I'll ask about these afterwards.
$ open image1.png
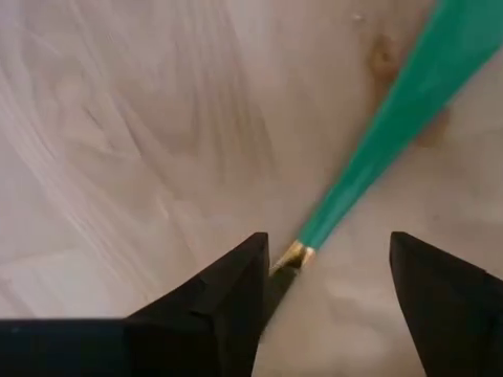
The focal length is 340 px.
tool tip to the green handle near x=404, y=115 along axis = 0.7 inches
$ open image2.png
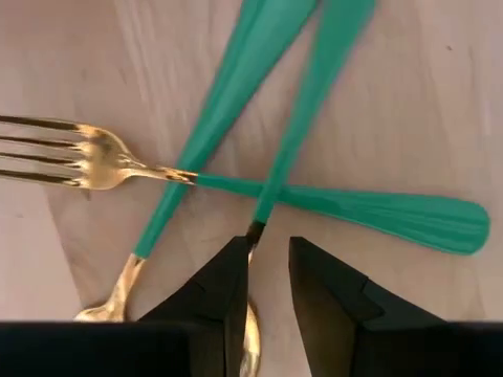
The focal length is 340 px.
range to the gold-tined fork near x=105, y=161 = 4.7 inches
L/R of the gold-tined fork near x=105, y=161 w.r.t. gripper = left
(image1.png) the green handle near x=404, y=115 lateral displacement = right: 0.9 inches
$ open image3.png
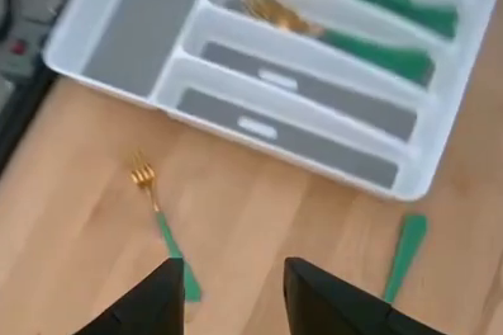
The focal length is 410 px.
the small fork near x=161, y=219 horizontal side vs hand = left
